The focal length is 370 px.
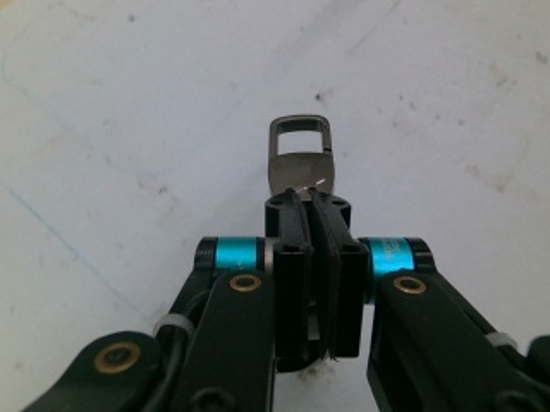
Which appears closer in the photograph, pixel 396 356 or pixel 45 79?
pixel 396 356

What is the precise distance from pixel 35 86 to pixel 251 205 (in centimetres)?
18.0

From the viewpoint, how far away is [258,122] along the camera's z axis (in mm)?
236

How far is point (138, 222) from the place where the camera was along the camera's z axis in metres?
0.22

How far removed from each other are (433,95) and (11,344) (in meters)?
0.29

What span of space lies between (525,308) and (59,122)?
29.7cm

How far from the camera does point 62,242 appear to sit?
0.709 feet

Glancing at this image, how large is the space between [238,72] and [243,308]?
21.5 cm

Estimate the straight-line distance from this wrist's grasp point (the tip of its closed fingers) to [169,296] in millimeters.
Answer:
118

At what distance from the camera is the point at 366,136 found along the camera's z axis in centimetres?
22.9

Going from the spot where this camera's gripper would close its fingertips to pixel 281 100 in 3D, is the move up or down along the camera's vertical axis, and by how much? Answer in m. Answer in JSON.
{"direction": "up", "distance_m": 0.076}

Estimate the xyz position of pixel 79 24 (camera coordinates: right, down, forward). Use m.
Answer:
(-0.145, -0.135, 0.273)

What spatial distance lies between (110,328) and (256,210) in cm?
10.2

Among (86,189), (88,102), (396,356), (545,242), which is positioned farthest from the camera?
(88,102)

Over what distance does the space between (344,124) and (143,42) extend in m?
0.16

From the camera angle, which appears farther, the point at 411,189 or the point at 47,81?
the point at 47,81

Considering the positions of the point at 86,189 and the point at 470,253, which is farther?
the point at 86,189

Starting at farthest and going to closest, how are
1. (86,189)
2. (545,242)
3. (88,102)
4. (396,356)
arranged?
1. (88,102)
2. (86,189)
3. (545,242)
4. (396,356)

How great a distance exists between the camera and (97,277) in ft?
0.68

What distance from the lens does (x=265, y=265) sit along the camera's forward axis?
8.4 cm

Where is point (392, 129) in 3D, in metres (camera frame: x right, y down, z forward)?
(0.072, -0.047, 0.230)

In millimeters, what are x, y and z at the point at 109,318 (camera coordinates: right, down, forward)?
(-90, 61, 200)

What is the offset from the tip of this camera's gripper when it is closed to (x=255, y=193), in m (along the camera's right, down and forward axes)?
(-0.019, -0.015, 0.107)

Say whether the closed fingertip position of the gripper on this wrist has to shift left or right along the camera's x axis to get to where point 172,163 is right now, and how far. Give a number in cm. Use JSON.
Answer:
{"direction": "left", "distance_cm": 7.1}

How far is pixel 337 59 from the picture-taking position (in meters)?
0.25

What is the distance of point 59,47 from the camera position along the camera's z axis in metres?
0.27

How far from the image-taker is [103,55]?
0.859 ft
